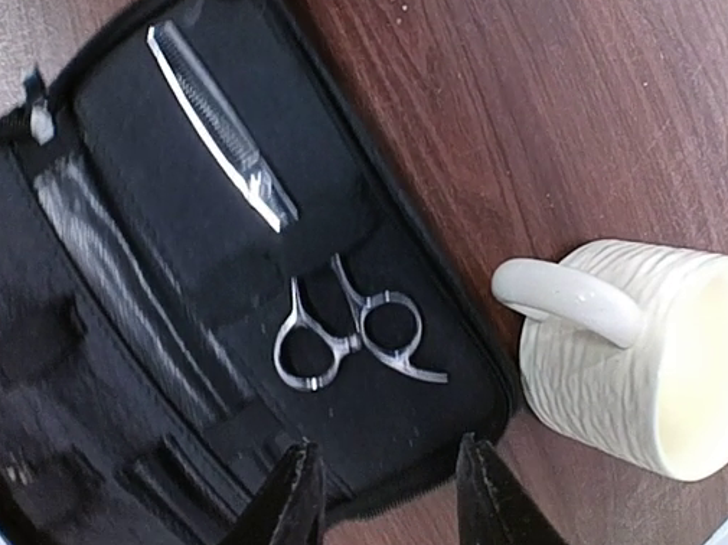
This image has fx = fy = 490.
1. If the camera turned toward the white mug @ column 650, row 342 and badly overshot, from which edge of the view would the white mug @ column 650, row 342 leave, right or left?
Left
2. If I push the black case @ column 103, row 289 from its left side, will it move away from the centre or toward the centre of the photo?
Toward the centre
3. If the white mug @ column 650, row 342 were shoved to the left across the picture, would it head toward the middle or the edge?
The middle
